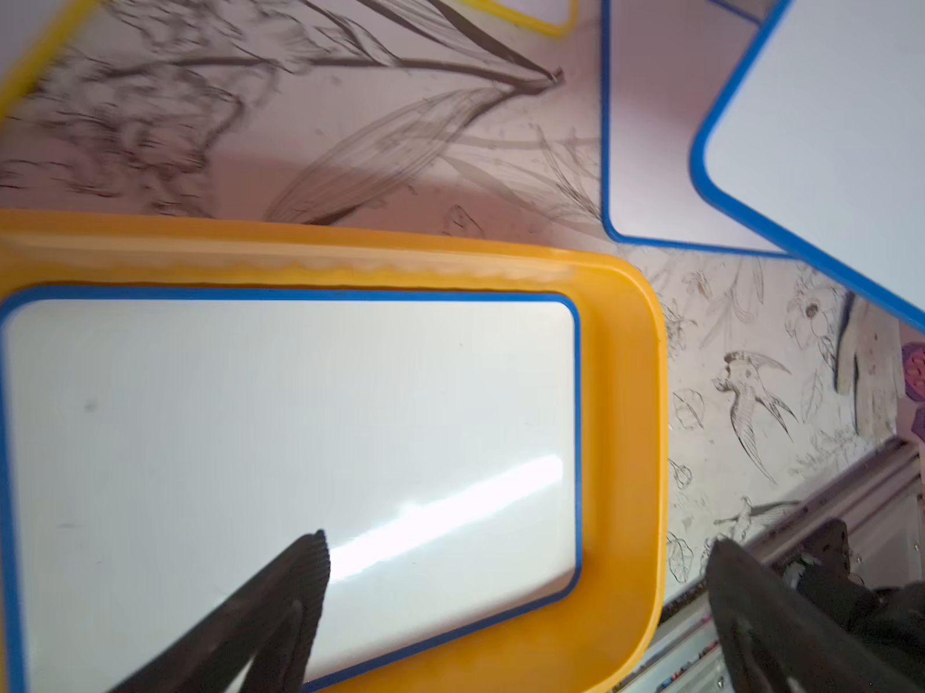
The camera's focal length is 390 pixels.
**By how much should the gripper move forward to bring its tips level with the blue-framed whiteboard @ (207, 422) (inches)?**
4.0 inches

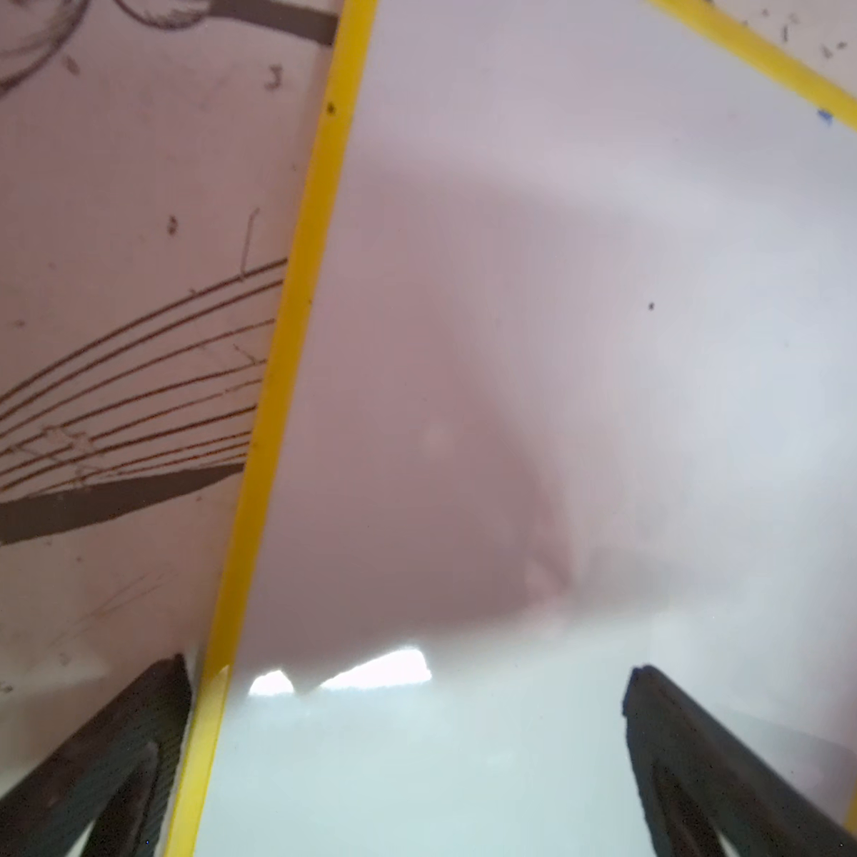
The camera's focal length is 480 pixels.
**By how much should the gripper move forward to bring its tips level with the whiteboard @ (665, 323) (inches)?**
1.9 inches

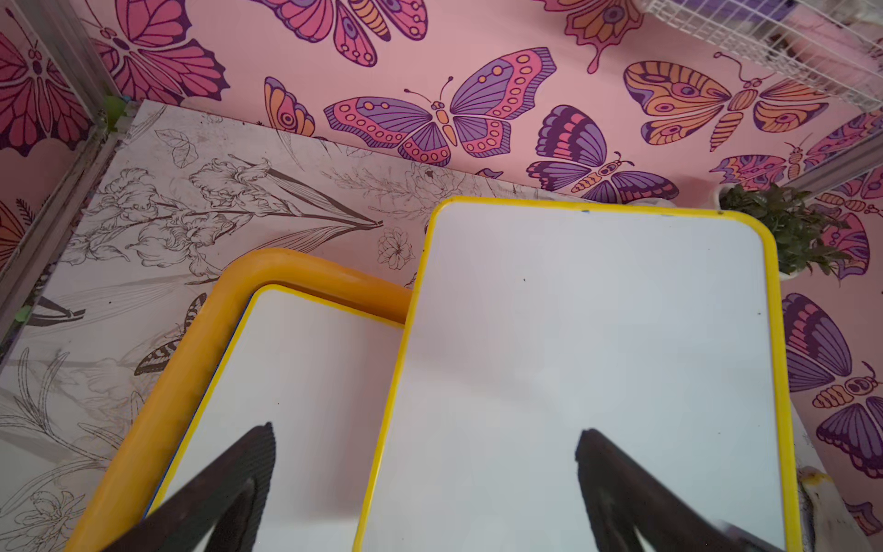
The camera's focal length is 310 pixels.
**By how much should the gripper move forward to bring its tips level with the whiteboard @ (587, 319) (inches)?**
3.6 inches

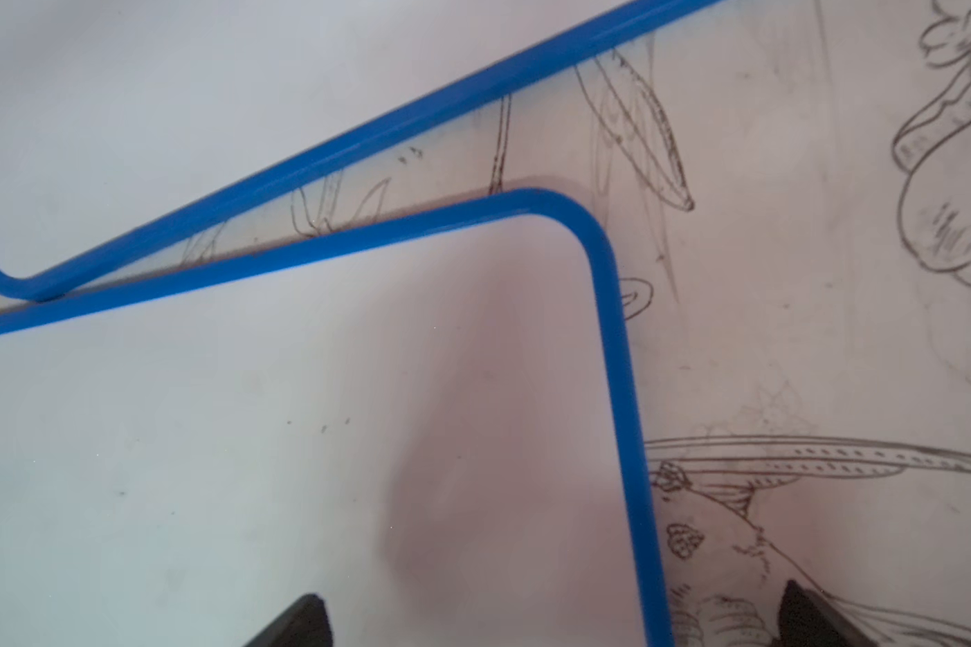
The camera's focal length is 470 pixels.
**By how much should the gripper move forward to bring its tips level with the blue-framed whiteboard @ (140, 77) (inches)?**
3.7 inches

